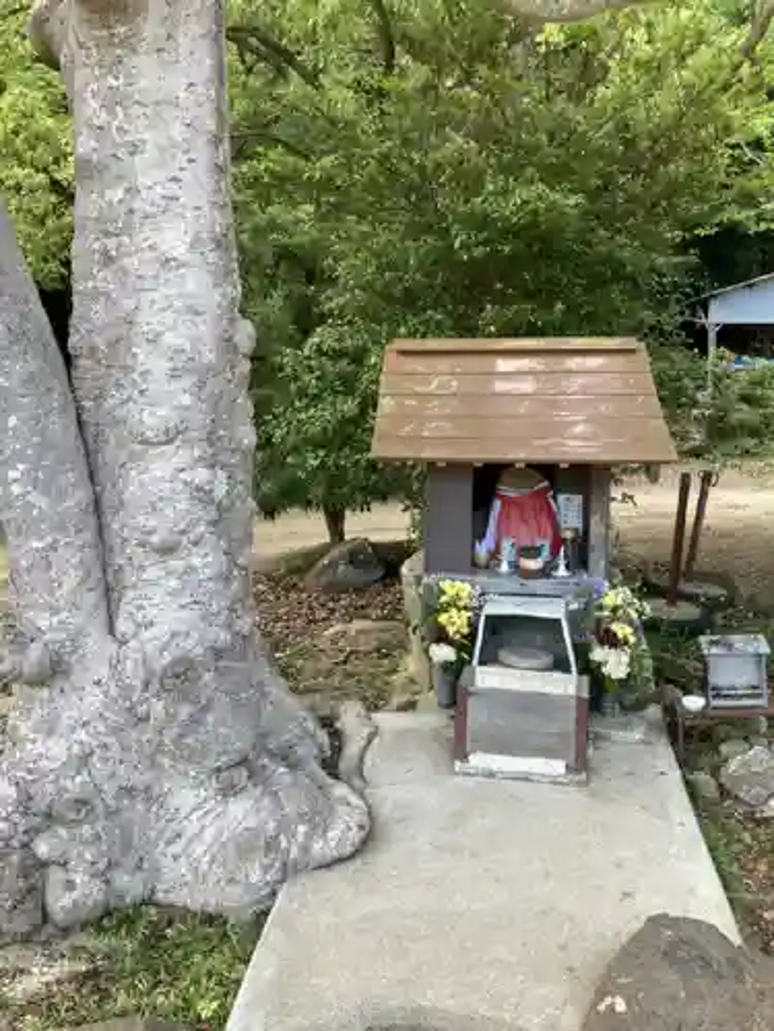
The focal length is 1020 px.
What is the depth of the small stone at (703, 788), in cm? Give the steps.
Endpoints: (685, 774), (721, 799)
Actual span ≈ 24.0 cm
Span in the image = √((721 − 685)² + (799 − 774)²) = 44 px
Distance from the camera = focal length × actual span ÷ span in the image = 1020 × 24.0 ÷ 44 = 556.4 cm
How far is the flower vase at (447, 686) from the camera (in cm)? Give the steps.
Endpoints: (445, 662), (446, 709)
Actual span ≈ 28.8 cm
Span in the image = √((446 − 445)² + (709 − 662)²) = 47 px
Distance from the camera = focal length × actual span ÷ span in the image = 1020 × 28.8 ÷ 47 = 625.0 cm
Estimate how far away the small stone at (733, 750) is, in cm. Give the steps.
Endpoints: (718, 757), (748, 742)
Actual span ≈ 19.5 cm
Span in the image = √((748 − 718)² + (757 − 742)²) = 34 px
Distance from the camera = focal length × actual span ÷ span in the image = 1020 × 19.5 ÷ 34 = 585.0 cm
